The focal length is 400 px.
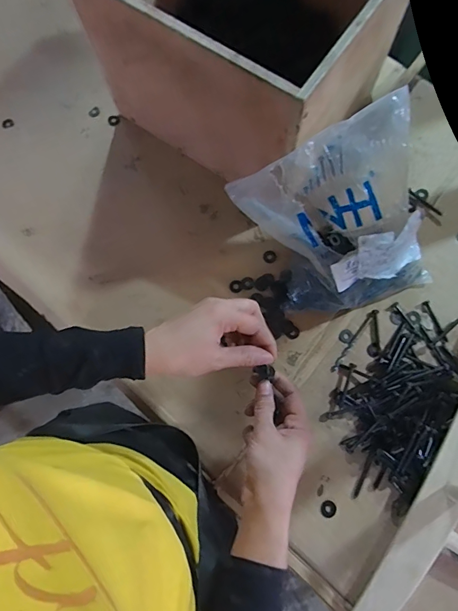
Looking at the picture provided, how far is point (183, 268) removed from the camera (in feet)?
1.980

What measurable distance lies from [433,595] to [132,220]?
0.638 metres

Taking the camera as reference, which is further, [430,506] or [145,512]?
[430,506]

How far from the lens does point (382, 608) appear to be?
0.444 meters

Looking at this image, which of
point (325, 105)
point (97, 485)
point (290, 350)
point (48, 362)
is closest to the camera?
point (97, 485)

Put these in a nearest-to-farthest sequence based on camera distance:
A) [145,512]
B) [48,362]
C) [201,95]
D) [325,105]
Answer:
[145,512]
[48,362]
[325,105]
[201,95]

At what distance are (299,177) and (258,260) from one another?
0.153 m

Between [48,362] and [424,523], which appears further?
[424,523]

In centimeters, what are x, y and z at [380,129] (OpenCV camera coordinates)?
(16.9, -19.5, 45.0)

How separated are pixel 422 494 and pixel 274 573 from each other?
0.805 feet

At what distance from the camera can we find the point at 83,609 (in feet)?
0.622

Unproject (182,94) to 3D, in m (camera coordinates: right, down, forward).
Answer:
(-0.061, -0.274, 0.528)

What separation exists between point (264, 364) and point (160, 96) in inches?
15.79

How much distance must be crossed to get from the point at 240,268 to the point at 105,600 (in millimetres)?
448

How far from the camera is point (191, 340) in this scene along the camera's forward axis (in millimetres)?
385

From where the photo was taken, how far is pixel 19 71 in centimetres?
68.4

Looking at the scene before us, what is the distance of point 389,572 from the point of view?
18.03 inches

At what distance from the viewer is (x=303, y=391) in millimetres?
546

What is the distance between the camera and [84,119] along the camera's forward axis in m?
0.661

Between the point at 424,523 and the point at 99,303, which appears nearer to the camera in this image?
the point at 424,523

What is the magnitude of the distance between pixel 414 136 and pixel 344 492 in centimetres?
53.1

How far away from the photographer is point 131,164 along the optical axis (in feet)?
2.095

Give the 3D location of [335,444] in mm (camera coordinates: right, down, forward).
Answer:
(140, 182, 531)
